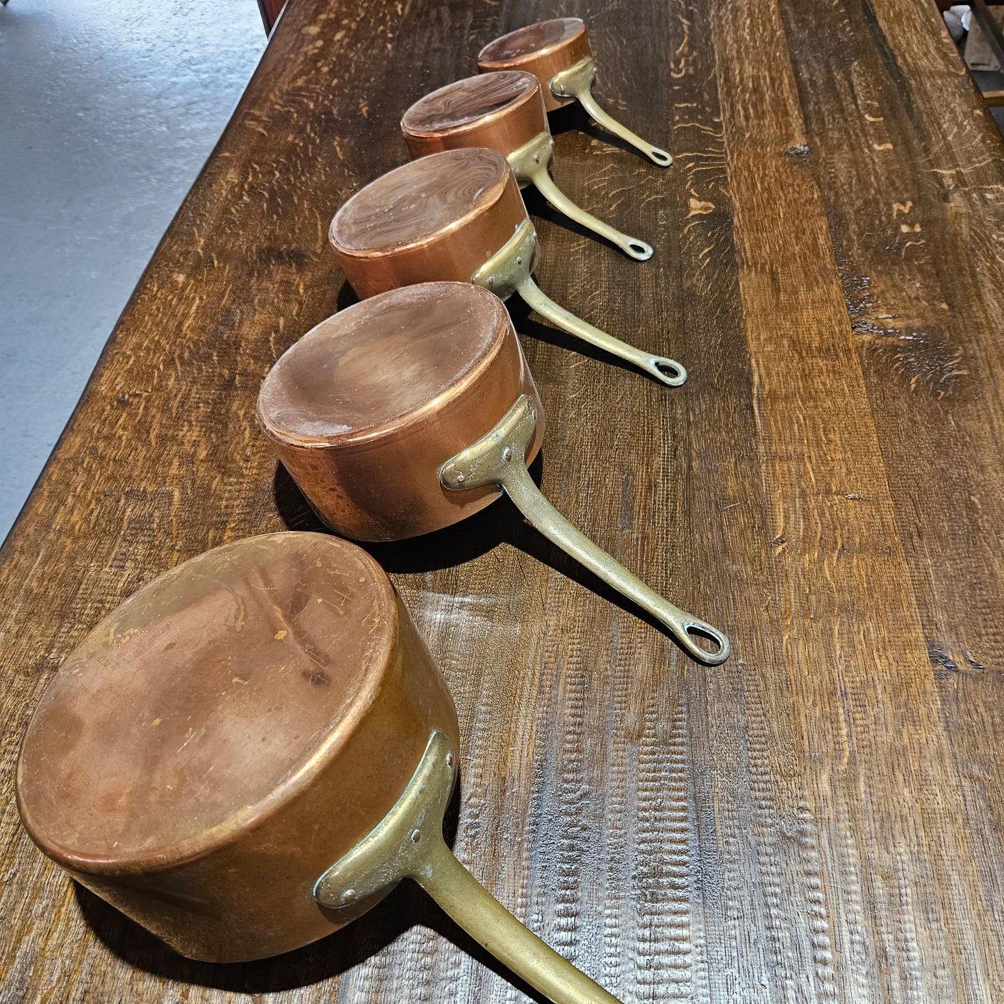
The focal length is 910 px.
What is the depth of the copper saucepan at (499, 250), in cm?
91.6
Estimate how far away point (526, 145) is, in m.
1.098
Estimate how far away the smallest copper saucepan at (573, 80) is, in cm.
127.1
